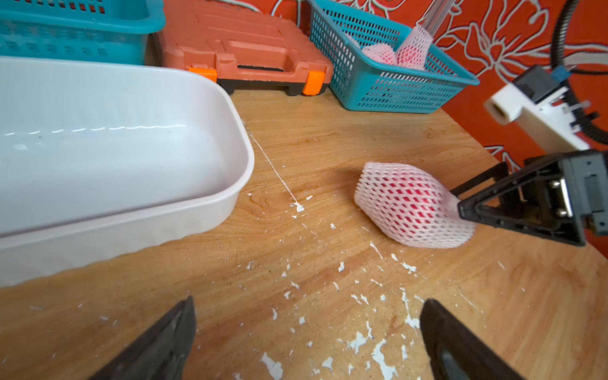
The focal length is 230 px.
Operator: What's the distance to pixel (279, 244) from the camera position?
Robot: 233 millimetres
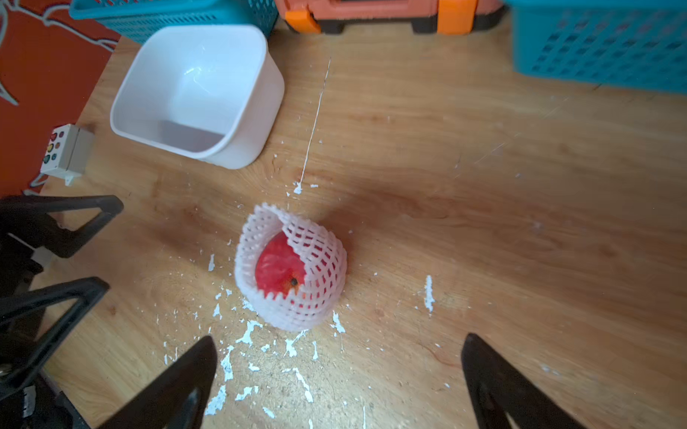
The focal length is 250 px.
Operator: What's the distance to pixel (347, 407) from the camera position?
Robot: 228 millimetres
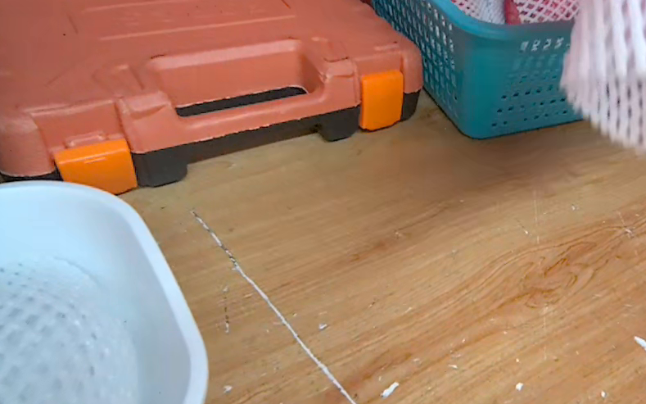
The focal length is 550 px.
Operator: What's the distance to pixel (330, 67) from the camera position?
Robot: 397 millimetres
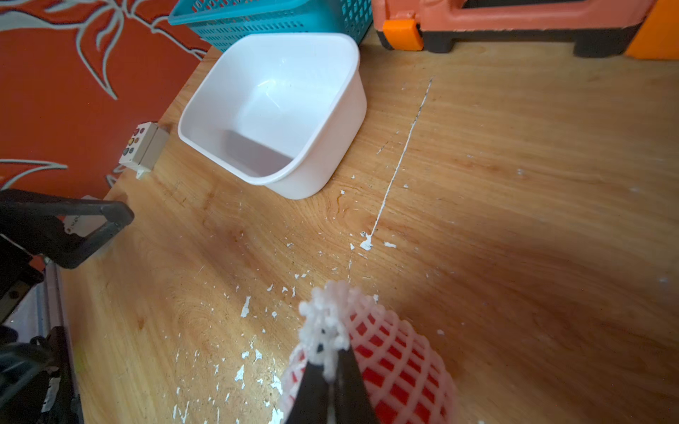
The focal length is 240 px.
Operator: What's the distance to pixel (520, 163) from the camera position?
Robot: 183 millimetres
